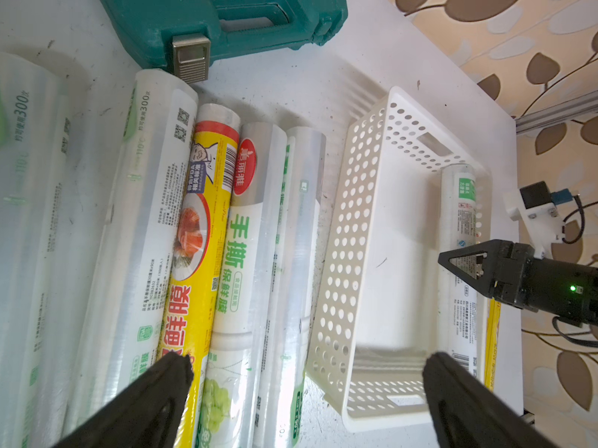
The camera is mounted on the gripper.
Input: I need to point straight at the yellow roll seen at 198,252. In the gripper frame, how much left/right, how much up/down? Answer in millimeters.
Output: Left 90 millimeters and down 26 millimeters.
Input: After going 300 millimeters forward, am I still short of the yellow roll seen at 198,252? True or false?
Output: False.
